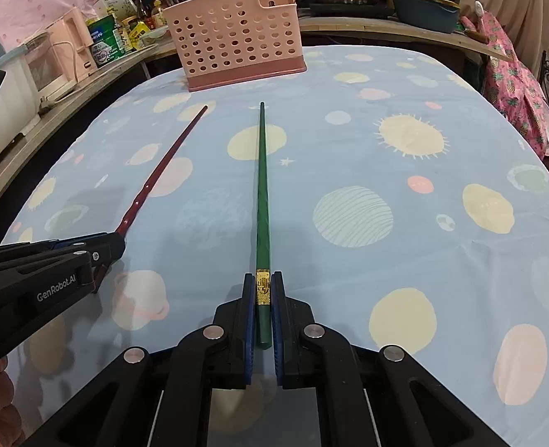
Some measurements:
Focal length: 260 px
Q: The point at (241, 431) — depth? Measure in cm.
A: around 8.5 cm
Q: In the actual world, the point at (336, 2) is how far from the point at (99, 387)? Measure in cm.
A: around 95.3 cm
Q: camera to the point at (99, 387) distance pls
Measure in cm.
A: around 4.7 cm
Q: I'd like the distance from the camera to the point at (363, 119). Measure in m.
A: around 0.217 m
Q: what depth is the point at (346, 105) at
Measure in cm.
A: around 23.8 cm
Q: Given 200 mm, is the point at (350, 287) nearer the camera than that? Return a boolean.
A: true
